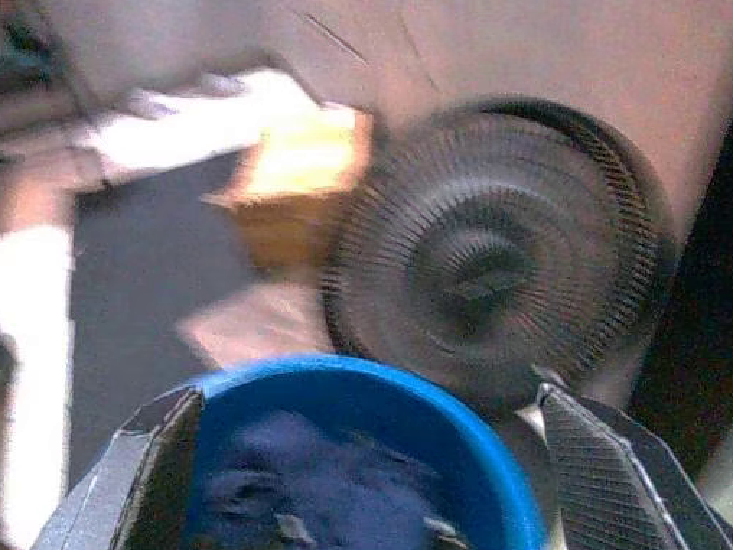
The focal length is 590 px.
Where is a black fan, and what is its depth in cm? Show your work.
Location: (502, 249)
Edge pixels: (356, 193), (647, 313)
Size in pixels = sqrt((647 - 356)^2 + (313 - 193)^2) = 315 px
Real size: about 30.7 cm
Depth = focal length * real size / size in pixels = 590 * 30.7 / 315 = 57.5 cm
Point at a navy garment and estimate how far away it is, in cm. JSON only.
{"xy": [361, 497], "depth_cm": 46.9}
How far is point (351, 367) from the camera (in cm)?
47.1
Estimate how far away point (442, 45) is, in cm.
95.7
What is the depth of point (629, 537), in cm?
7.9
